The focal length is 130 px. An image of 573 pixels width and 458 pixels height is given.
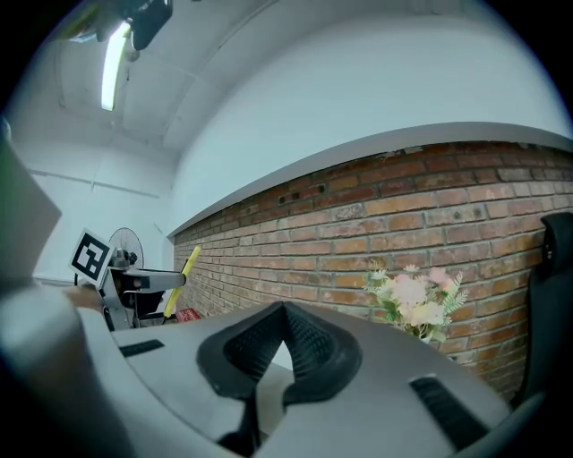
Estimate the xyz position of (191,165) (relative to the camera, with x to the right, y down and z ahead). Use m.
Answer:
(-1.085, -0.750, 1.256)

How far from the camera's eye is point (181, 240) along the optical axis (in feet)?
5.053

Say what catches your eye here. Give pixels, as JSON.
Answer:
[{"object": "knife", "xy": [192, 258]}]

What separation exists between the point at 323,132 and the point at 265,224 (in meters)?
0.456

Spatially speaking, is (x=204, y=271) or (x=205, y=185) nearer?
(x=205, y=185)

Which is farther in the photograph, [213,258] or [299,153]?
[213,258]

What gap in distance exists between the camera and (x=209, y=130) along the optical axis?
111.7cm

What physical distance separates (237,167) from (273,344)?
0.705m

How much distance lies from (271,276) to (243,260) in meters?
0.220

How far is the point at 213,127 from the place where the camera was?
1032mm

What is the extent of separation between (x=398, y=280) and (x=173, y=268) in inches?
102.50

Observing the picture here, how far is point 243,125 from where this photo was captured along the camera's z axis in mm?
668

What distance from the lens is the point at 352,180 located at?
1.432 ft

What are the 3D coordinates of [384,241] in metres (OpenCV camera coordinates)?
(0.298, 0.031, 0.359)

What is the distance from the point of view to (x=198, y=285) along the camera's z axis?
1056 mm

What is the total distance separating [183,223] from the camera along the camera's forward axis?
1.093 meters

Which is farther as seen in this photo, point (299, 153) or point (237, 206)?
point (237, 206)

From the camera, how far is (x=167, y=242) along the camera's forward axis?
68.99 inches
